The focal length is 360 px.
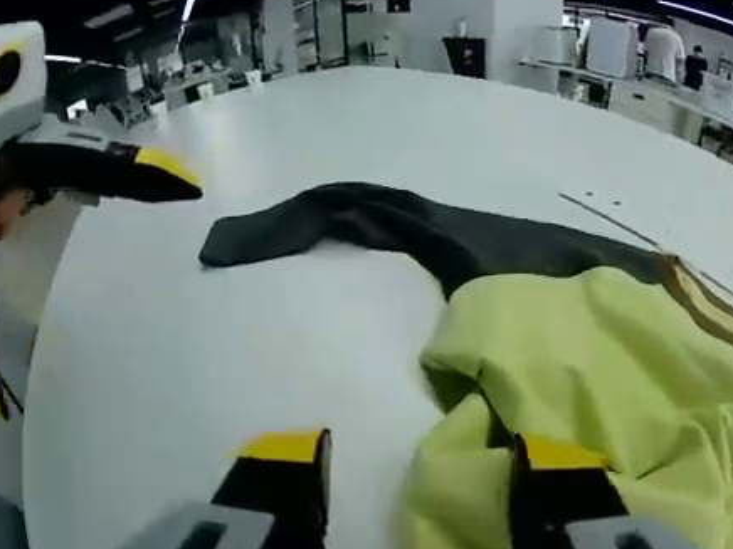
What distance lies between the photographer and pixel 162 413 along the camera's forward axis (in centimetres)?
17.9

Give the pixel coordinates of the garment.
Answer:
[611,378]

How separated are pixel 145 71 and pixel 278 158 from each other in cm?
614.8

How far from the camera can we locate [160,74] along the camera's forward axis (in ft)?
14.63

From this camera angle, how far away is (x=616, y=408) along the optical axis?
0.416 ft

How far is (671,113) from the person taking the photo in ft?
4.24

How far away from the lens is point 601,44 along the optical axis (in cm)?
143.0

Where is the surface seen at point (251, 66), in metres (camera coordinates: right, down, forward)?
(-2.035, -3.438, 4.970)

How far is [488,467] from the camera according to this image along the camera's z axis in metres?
0.11

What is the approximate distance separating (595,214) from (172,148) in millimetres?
812

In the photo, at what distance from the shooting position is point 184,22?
4163mm

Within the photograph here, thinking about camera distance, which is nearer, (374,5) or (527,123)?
(527,123)

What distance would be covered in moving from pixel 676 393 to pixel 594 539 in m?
0.15

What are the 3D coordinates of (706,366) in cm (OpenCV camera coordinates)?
(18.4, 5.4, 12.2)

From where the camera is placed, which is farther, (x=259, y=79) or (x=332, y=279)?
(x=259, y=79)

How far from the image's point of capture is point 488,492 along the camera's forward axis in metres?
0.10

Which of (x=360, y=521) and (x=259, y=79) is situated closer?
(x=360, y=521)

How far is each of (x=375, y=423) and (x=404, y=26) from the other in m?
3.38
